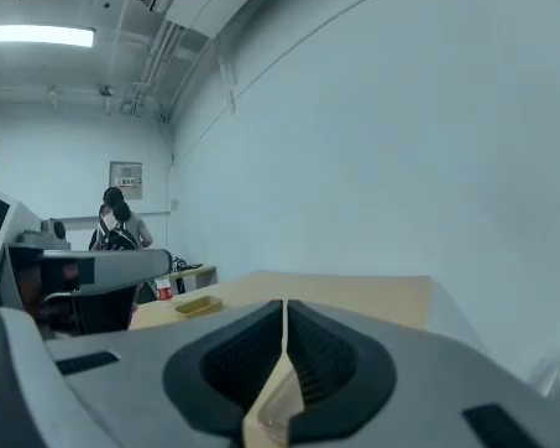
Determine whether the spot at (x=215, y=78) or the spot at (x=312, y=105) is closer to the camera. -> spot at (x=312, y=105)
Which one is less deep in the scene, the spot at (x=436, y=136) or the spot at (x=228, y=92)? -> spot at (x=436, y=136)
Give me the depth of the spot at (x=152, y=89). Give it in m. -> 1.84
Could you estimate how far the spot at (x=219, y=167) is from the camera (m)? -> 1.58
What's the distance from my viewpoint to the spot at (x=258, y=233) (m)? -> 1.29
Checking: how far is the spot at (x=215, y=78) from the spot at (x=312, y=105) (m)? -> 1.37
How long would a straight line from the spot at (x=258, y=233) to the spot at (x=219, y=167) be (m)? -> 0.75
